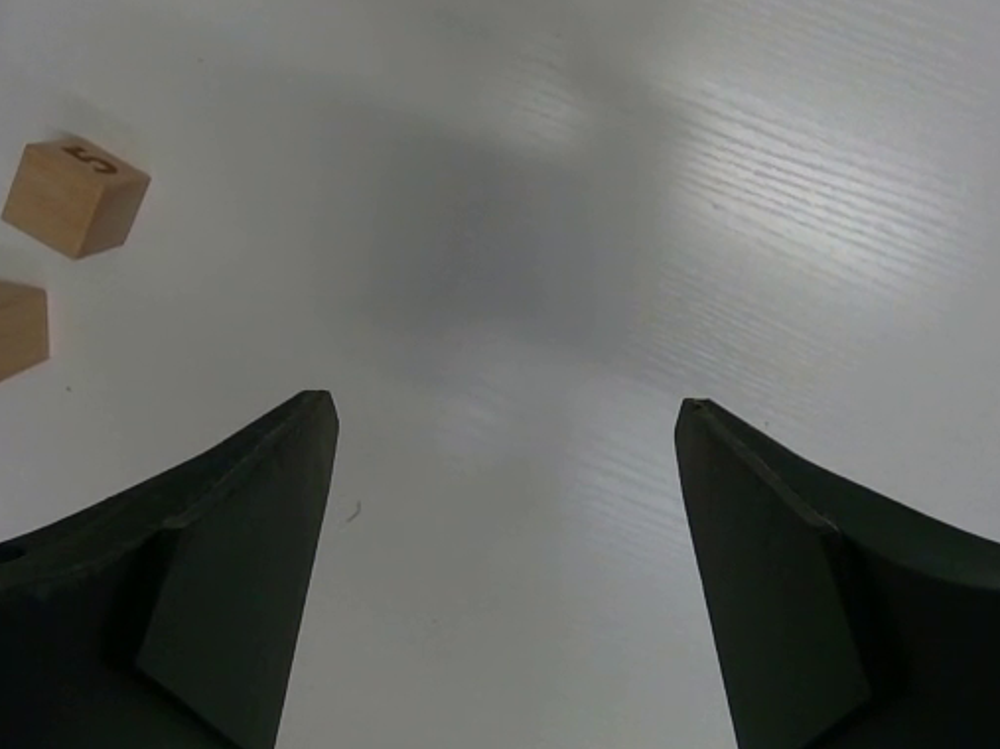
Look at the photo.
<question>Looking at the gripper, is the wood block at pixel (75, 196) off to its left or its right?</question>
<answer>Left.</answer>
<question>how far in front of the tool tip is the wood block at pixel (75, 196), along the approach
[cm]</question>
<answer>11.6 centimeters.</answer>
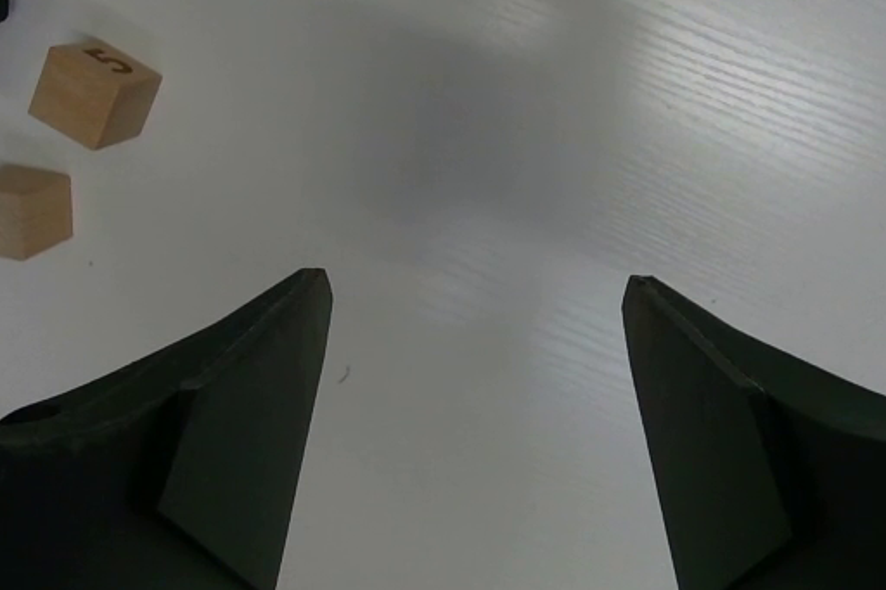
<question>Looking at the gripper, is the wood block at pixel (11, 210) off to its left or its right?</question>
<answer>Left.</answer>
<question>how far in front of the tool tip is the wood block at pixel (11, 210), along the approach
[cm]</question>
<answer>9.3 centimeters.</answer>
